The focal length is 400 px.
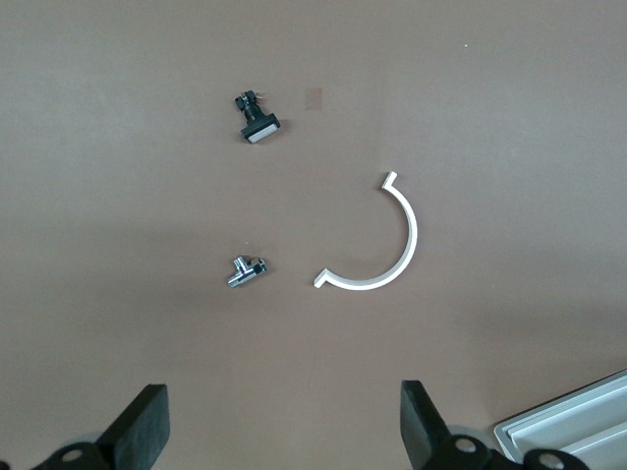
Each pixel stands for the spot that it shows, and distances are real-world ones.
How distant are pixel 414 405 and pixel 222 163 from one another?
1.594 ft

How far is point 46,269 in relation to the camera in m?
0.586

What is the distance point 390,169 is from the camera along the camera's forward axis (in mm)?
555

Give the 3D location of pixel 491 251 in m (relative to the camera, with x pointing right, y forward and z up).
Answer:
(0.257, 0.570, -0.024)

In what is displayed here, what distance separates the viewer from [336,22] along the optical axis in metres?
0.528

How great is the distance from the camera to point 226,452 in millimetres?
627

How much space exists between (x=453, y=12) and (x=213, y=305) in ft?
1.728

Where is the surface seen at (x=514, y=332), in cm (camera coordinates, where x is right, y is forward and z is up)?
(30.2, 58.8, -14.6)

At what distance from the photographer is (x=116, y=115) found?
1.806 ft

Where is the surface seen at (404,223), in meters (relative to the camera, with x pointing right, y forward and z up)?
(0.130, 0.566, 0.017)

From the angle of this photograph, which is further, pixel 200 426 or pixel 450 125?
pixel 200 426

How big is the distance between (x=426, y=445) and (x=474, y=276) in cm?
50.4

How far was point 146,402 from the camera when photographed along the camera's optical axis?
5.17 inches

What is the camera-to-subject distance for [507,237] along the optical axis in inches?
22.30

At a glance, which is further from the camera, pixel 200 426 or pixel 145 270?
pixel 200 426

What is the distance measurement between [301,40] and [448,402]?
57.4cm

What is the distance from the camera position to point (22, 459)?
634 millimetres

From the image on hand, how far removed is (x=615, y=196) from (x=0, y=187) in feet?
2.893

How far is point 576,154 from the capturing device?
1.794 ft

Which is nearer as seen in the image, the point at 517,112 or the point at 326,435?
the point at 517,112

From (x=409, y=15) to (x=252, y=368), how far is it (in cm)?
55.0
